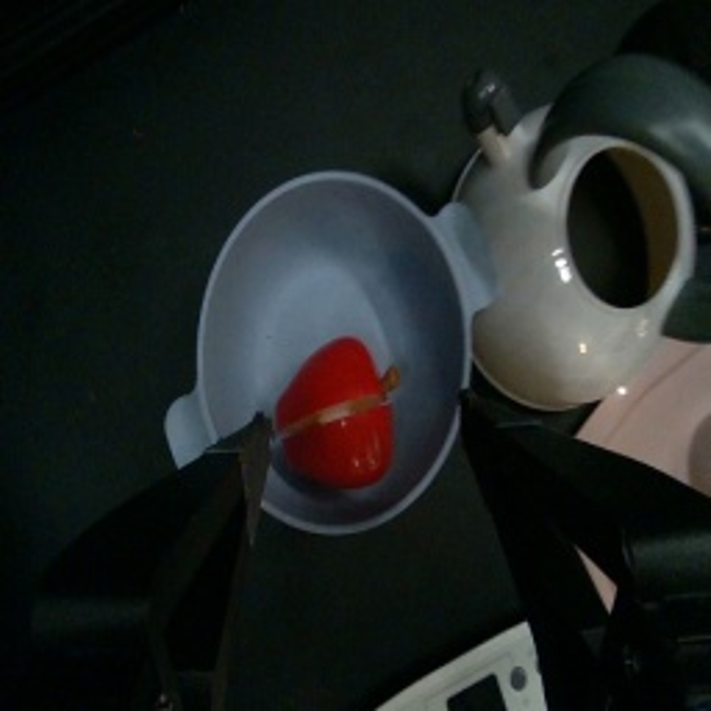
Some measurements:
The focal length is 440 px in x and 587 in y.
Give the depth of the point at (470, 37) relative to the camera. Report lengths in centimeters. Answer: 25.8 cm, roughly.
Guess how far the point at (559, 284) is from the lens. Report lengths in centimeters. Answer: I'd say 19.1 cm.
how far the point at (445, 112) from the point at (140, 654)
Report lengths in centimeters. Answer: My estimate is 25.4 cm.
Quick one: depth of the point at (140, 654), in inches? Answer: Around 2.7 in.
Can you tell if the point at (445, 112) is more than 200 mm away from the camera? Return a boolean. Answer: True
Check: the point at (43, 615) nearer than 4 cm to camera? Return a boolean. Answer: False
